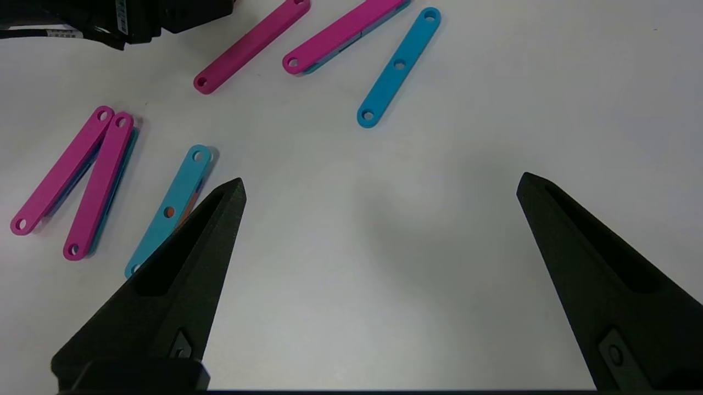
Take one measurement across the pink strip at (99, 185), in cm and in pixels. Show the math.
Real size ≈ 12.8 cm
Endpoints: (72, 260), (126, 114)
Size in the image = √((126 − 72)² + (260 − 114)²) = 156 px
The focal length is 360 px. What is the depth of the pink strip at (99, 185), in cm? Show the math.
Distance = focal length × real size / size in the image = 360 × 12.8 / 156 = 29.5 cm
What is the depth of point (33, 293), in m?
0.29
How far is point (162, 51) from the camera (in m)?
0.33
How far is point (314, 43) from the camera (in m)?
0.30
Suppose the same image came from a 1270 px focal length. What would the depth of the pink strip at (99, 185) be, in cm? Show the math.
Distance = focal length × real size / size in the image = 1270 × 12.8 / 156 = 104.2 cm
